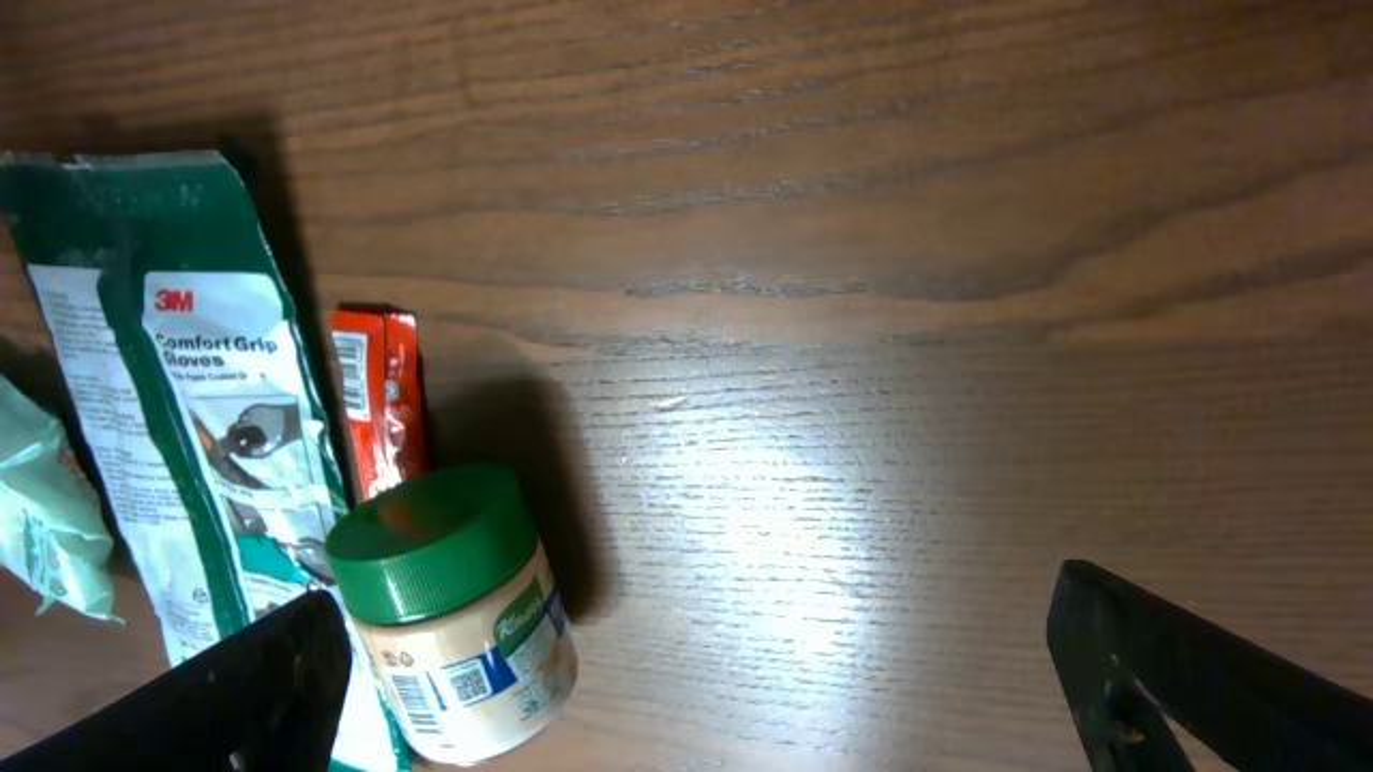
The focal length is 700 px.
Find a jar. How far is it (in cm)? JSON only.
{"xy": [436, 550], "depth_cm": 21.1}
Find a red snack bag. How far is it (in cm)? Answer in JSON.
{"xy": [374, 333], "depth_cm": 25.2}
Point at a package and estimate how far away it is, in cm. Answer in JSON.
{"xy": [168, 312], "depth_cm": 25.9}
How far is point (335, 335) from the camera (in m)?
0.255
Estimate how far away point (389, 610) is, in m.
0.211
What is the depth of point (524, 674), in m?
0.230
